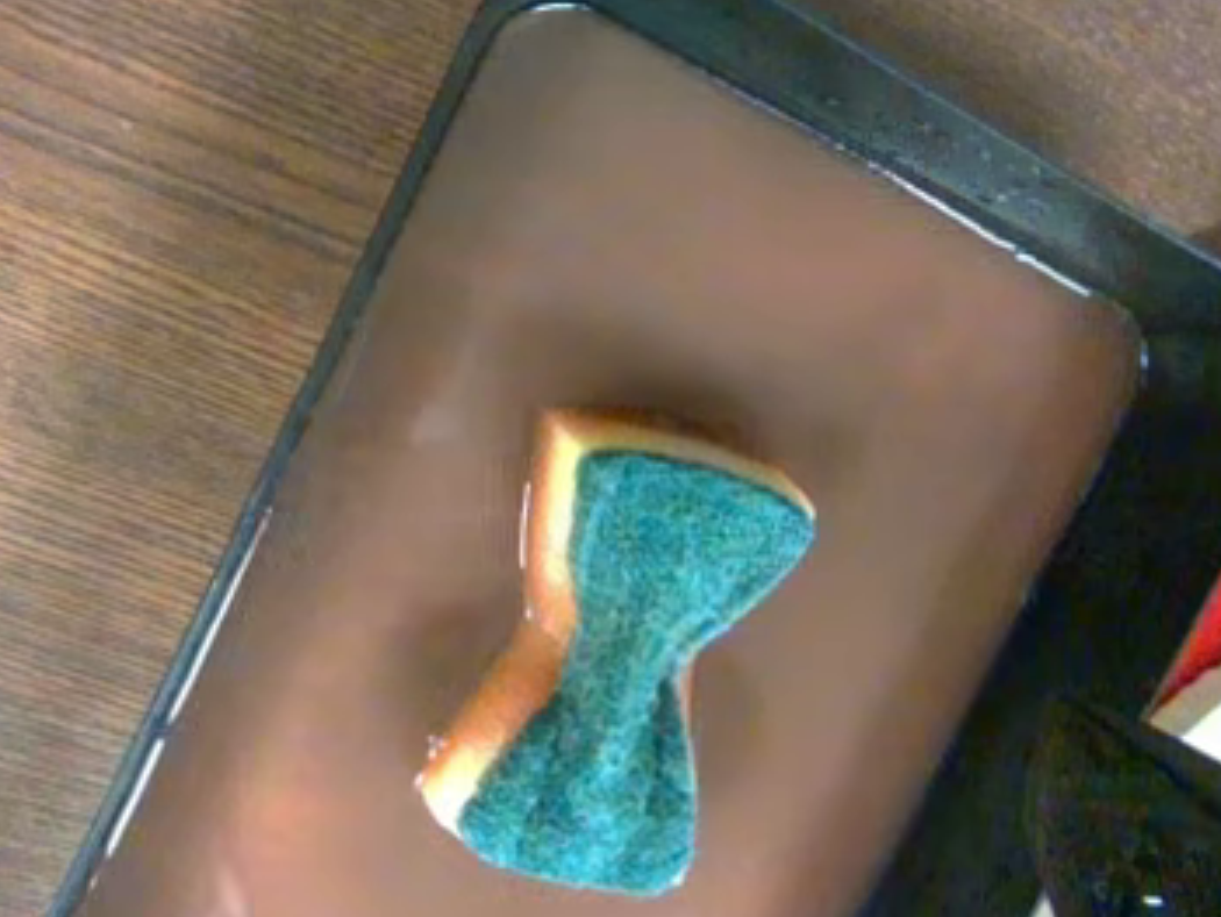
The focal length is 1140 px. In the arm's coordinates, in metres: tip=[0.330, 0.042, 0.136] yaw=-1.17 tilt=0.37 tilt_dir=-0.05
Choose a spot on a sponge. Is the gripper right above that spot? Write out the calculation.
Sponge: pixel (668, 521)
Where the gripper would land: (366, 438)
Offset right in the image ≈ 0.057 m
Offset up in the image ≈ -0.013 m
Image right, in the arm's axes = (cos(yaw), sin(yaw)) = (cos(-1.17), sin(-1.17)) = (0.390, -0.921)
Image up, in the arm's axes = (-sin(yaw), cos(yaw)) = (0.921, 0.390)
Move = offset right × image right + offset up × image up = 0.057 × (0.390, -0.921) + (-0.013) × (0.921, 0.390) = (0.010, -0.058) m
New position = tip + move = (0.330, 0.042) + (0.010, -0.058) = (0.340, -0.016) m
Distance to move = √(0.010² + (-0.058)²) = 0.059 m
Lined up (within 0.02 m)? 0.059 ≥ 0.02, so no
